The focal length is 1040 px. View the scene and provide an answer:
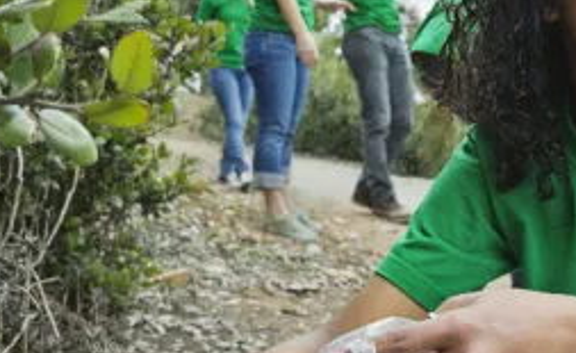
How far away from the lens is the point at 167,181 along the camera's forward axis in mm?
3031

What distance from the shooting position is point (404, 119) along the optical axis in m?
5.57

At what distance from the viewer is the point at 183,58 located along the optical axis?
2.90m

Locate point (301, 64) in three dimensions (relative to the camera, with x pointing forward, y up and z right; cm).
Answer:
(516, 56, 7)

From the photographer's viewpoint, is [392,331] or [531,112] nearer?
[392,331]

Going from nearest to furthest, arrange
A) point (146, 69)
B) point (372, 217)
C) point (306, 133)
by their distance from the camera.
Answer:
point (146, 69) → point (372, 217) → point (306, 133)

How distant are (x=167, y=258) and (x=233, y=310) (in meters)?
0.56

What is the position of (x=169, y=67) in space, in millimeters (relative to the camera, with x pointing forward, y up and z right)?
(2883, 306, -330)

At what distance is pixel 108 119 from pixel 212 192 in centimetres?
485

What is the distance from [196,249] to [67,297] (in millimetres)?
1517

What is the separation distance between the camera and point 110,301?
9.45 feet

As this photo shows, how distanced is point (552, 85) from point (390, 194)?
403 cm

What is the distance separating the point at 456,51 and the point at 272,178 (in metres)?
2.99

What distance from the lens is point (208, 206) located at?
207 inches

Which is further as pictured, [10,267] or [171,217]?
[171,217]

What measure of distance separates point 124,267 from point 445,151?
8862mm

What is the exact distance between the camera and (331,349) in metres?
1.38

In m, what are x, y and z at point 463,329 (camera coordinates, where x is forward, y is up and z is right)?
(1.14, -0.16, 0.19)

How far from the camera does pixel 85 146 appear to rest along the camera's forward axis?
796 millimetres

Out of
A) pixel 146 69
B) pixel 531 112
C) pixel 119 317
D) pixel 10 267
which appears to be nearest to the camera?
pixel 146 69

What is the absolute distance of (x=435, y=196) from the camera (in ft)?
5.52

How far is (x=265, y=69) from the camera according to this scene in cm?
495

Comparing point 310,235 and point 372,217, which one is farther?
point 372,217
